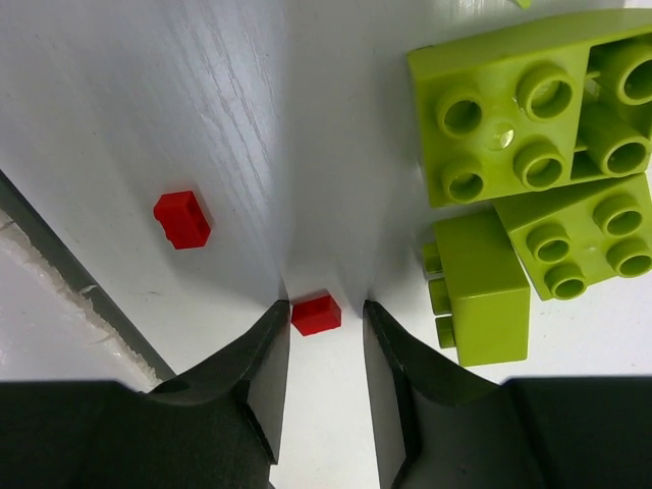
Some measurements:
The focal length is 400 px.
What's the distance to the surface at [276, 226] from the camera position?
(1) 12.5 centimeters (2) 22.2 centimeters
(1)
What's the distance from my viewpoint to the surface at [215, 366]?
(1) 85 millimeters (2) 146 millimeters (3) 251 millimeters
(1)
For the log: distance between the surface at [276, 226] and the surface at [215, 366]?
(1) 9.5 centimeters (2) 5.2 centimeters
(2)
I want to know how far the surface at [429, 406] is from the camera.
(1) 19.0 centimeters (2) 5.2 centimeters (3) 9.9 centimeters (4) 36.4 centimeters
(2)
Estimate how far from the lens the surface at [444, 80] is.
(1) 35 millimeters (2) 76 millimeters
(2)
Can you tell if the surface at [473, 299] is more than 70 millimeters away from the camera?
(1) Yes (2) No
(1)
